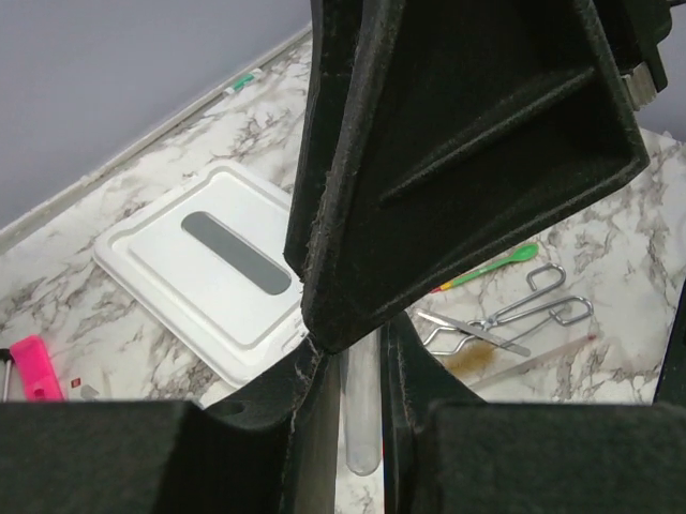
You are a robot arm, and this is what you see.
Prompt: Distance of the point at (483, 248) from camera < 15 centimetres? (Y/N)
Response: Y

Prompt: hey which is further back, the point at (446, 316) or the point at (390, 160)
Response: the point at (446, 316)

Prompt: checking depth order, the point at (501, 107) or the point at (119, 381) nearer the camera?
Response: the point at (501, 107)

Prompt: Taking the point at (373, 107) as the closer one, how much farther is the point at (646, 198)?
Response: 50.0 centimetres

